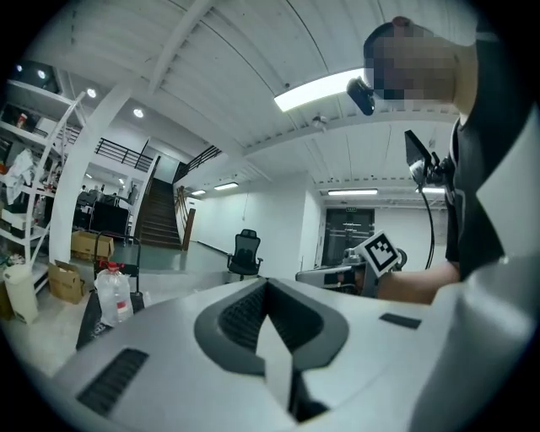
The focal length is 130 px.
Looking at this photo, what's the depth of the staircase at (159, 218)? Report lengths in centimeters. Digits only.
356.1
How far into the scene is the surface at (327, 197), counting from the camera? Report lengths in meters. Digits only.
4.225
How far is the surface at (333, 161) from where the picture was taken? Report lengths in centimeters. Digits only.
245.4
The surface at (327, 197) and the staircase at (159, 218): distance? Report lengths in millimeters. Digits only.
5837
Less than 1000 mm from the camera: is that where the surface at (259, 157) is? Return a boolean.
false
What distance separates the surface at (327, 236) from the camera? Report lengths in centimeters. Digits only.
481.1
